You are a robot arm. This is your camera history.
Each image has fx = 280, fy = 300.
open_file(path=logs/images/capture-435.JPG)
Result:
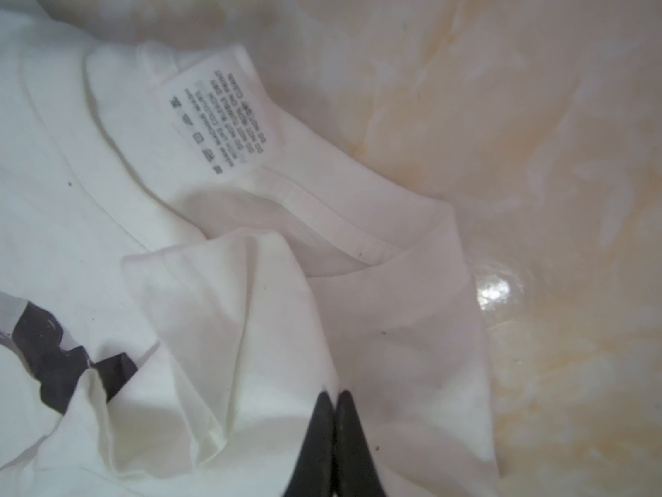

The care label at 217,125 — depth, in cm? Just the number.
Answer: 8.3
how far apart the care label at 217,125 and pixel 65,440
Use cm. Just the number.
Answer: 19.0
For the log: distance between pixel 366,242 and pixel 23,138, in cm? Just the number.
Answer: 12.3
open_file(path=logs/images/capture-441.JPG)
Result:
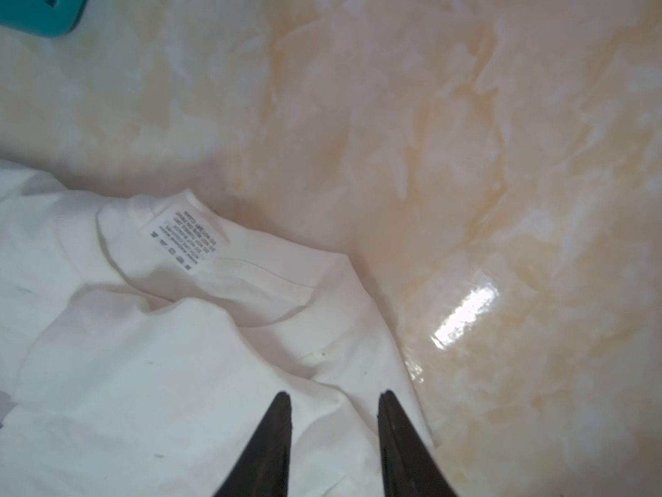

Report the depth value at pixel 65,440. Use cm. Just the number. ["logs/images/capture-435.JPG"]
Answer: 15.5
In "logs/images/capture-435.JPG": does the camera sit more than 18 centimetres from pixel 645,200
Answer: No.
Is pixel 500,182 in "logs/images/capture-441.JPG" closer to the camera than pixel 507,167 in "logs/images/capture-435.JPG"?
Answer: No.
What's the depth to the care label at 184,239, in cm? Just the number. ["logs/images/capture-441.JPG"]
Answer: 13.1
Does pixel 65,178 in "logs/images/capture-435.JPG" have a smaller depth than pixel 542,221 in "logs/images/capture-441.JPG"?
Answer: Yes.
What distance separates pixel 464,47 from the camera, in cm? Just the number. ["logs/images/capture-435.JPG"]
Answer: 8.6
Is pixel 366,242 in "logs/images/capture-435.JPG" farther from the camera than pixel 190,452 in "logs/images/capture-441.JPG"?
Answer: No.
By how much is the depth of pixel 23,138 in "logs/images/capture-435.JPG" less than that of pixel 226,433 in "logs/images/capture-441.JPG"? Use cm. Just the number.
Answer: 5.3
